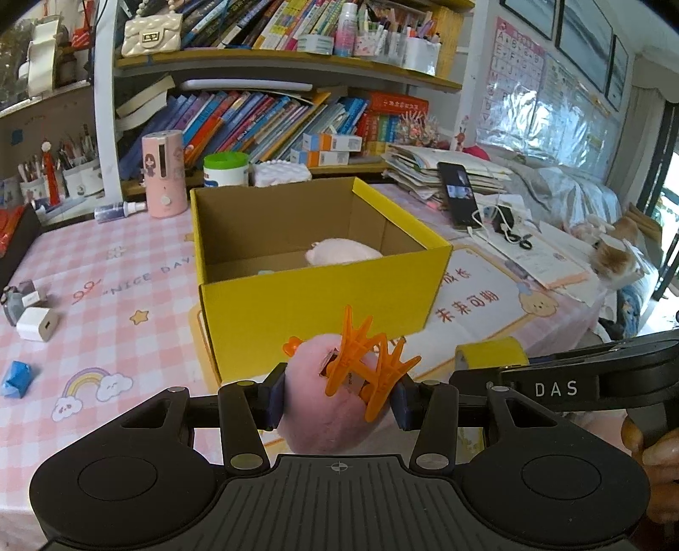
How far does the pink canister at (164, 174) lie from the point of view of this shot (centimeters)? A rough figure will do. Use a full sentence.
Answer:
The z-distance from the camera to the pink canister at (164, 174) is 48cm.
Depth ordering question: the green-lidded tub at (225, 170) in front of the pink plush toy at (323, 420) relative to the camera?
Answer:
No
Please give distance of the surface at (203, 309) from the open yellow cardboard box at (323, 297). [centimeters] A rough figure will do. Use a full sentence.
Answer:
The real-world distance between the surface at (203, 309) and the open yellow cardboard box at (323, 297) is approximately 10cm.
Would you say the phone at (458, 199) sits under 32cm away from the camera?
Answer:
No
